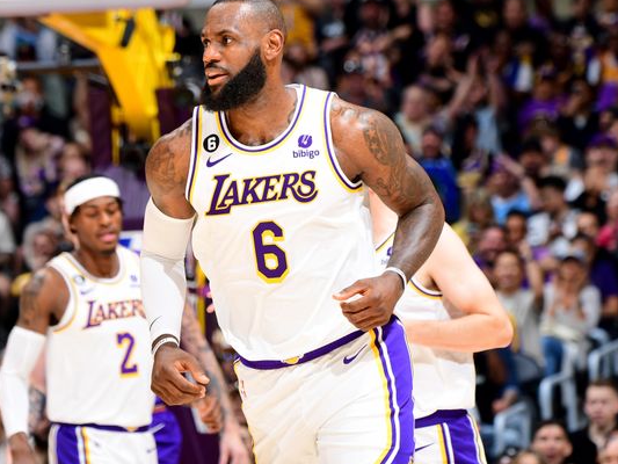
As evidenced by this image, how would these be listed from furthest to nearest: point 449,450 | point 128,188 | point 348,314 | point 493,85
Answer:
1. point 493,85
2. point 128,188
3. point 449,450
4. point 348,314

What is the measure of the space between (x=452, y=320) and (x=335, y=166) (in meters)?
2.38

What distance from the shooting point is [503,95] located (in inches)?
1231

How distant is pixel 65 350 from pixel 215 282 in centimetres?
400

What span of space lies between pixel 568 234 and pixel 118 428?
1183 cm

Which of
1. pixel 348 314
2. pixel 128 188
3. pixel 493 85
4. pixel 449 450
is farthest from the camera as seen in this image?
pixel 493 85

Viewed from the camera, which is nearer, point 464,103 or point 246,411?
point 246,411

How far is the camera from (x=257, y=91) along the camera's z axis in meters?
11.0

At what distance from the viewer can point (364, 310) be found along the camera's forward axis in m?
10.4

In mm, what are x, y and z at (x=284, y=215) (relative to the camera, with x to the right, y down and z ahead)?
(-88, -61, 10907)

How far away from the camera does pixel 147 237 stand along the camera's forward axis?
38.4 feet

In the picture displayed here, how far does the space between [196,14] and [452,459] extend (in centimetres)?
2343

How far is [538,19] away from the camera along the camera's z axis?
3348 centimetres

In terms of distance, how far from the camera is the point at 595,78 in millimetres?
31477

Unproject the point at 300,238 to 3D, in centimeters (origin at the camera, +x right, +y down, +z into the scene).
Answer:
(-3, 2, 1095)

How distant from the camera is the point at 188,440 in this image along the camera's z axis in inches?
712

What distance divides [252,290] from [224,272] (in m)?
0.15

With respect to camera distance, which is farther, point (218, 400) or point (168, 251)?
point (218, 400)

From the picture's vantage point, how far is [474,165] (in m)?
29.0

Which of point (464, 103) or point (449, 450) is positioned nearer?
point (449, 450)

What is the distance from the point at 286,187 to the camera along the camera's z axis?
10.9 m

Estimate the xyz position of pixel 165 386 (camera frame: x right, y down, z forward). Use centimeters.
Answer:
(-52, 56, 1086)

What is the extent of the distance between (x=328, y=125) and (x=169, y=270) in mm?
1043
